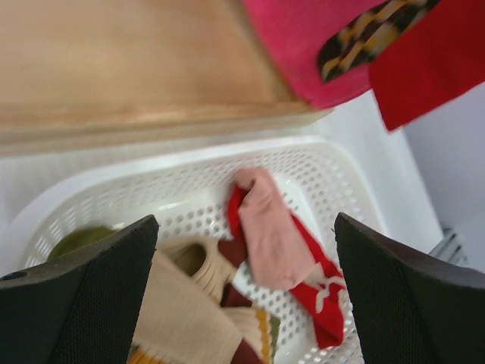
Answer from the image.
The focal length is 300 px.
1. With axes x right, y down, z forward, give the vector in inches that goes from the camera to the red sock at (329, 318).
(3.6, 5.8, 12.7)
